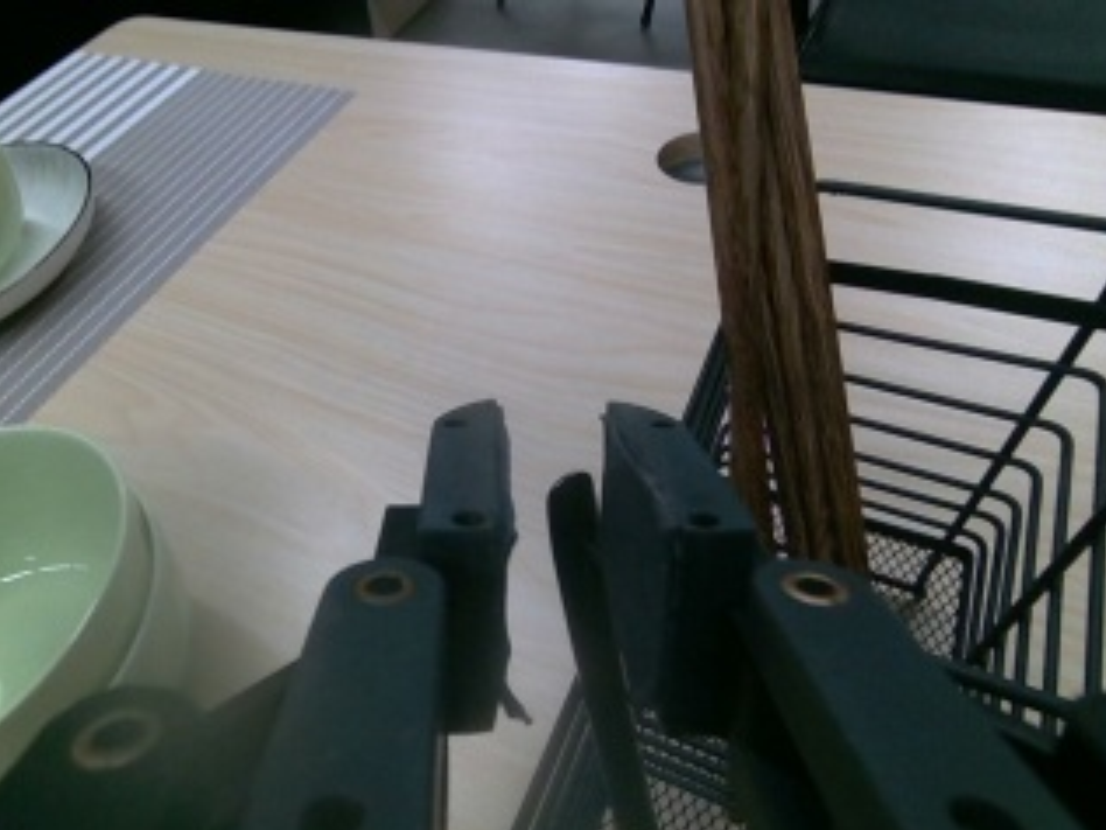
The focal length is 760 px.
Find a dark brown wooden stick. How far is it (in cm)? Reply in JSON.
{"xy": [792, 474], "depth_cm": 17.2}
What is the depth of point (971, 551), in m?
0.246
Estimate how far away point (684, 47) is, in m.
1.733
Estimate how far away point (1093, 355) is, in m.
0.302
